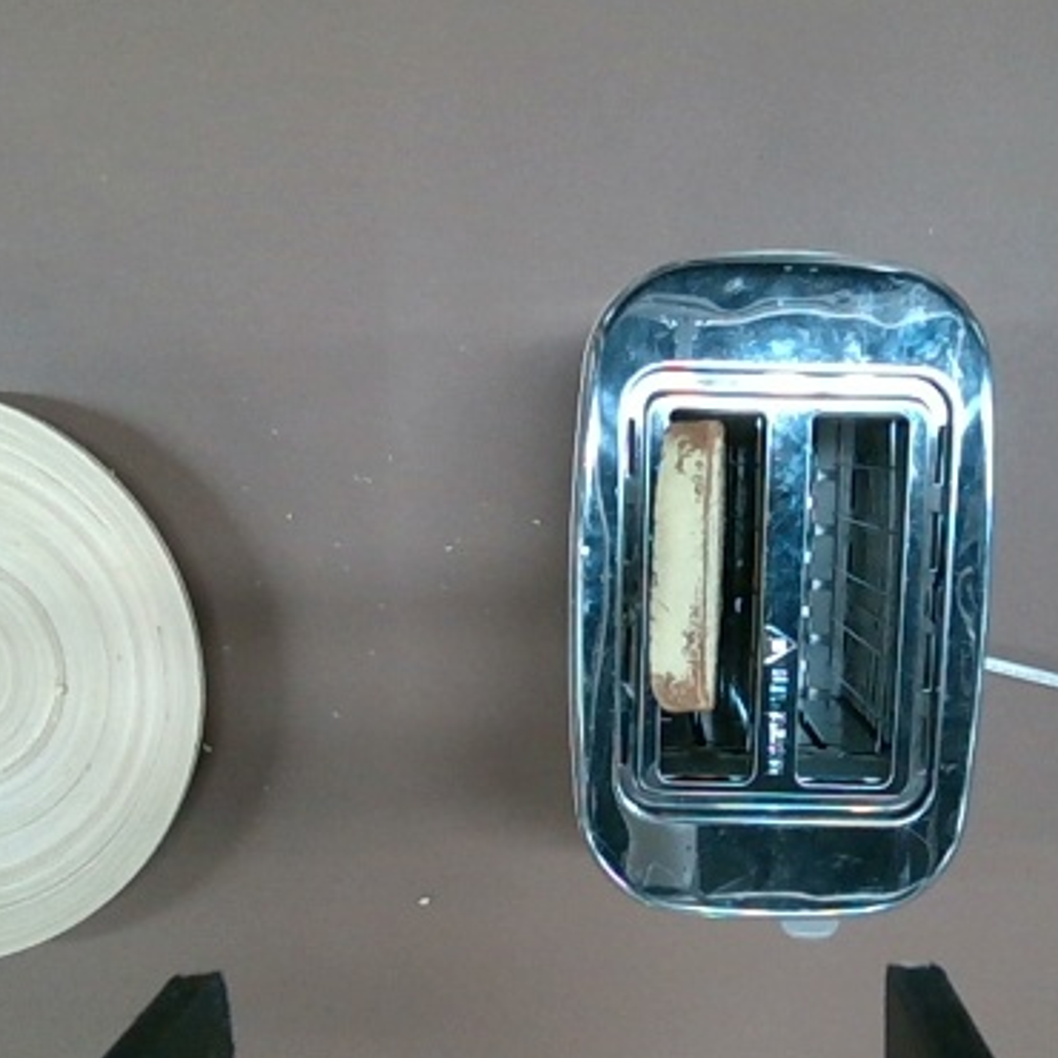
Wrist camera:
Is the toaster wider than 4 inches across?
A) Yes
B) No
A) Yes
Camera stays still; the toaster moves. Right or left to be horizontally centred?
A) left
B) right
A) left
